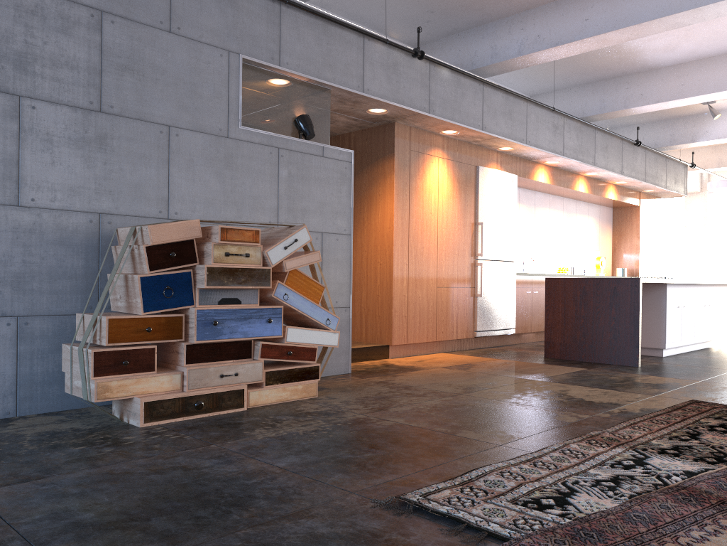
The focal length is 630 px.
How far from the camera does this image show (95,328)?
3739mm

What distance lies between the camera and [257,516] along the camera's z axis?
2.35 metres

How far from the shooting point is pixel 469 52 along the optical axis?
765 centimetres

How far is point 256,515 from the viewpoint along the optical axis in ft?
7.74

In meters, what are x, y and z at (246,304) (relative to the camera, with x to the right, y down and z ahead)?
(-1.01, 0.12, 4.40)

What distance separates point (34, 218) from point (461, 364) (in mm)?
4333

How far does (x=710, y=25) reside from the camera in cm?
747

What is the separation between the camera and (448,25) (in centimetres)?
753

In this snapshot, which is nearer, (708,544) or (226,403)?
(708,544)

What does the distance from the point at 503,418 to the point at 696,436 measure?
3.72 ft

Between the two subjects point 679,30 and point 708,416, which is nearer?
point 708,416

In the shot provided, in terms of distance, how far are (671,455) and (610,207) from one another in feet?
33.2

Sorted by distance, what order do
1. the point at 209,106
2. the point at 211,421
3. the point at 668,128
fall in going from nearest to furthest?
the point at 211,421 → the point at 209,106 → the point at 668,128

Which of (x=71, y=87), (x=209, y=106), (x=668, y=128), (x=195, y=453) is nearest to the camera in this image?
(x=195, y=453)

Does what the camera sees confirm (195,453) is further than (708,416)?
No

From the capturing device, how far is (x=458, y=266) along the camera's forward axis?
26.6 ft

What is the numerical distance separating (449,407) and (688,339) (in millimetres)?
5166

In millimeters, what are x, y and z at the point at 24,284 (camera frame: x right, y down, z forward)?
(-2330, -17, 4004)

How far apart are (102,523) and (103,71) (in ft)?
10.7

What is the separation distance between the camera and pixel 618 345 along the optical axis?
273 inches

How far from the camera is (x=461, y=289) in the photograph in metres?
8.16

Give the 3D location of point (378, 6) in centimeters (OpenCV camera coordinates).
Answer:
(-13, -314, 706)

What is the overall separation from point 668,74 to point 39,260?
829cm
